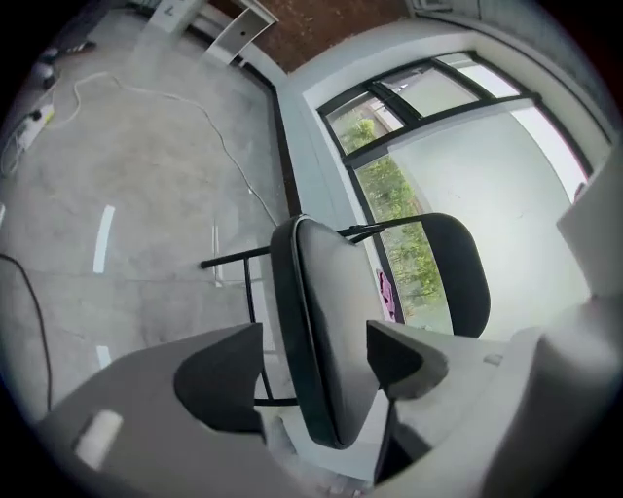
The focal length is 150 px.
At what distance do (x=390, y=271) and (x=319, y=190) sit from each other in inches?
24.51

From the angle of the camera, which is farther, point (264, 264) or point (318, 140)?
point (318, 140)

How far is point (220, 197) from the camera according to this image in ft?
1.786

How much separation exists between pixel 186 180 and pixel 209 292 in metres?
0.433

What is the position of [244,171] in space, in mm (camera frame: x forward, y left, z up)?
(701, 366, 425)

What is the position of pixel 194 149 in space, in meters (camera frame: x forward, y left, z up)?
(0.476, 0.530, 0.453)

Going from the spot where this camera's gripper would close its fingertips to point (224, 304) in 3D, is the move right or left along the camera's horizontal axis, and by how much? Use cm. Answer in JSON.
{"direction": "left", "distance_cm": 30.4}

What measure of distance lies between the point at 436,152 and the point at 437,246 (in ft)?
2.855

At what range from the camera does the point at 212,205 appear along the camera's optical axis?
1.659 feet

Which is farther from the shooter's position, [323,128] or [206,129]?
[323,128]

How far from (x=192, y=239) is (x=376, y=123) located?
1.631 meters

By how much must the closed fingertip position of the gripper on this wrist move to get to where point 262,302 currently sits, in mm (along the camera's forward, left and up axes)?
(477, 221, -168)

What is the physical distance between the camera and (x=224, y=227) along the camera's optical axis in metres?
0.525

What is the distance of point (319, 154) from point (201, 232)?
78.4cm

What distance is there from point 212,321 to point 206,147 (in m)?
0.762

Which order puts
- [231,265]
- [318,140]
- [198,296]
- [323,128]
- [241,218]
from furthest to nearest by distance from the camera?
[323,128] → [318,140] → [241,218] → [231,265] → [198,296]

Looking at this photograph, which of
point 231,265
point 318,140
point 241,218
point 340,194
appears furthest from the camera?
point 318,140

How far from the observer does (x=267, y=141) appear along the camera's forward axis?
0.977 metres

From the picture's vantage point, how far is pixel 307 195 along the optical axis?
831 millimetres

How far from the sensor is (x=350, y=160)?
970mm

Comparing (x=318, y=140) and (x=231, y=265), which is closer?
(x=231, y=265)

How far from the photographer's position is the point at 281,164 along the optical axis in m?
1.017

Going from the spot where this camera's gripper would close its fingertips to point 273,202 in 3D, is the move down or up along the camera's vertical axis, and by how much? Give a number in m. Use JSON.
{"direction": "up", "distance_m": 0.326}

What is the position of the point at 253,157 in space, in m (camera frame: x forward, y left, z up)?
(0.795, 0.369, 0.583)

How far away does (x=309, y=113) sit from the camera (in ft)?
3.095

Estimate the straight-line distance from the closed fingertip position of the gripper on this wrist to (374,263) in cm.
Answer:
65.0

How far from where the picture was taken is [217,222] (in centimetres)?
50.6
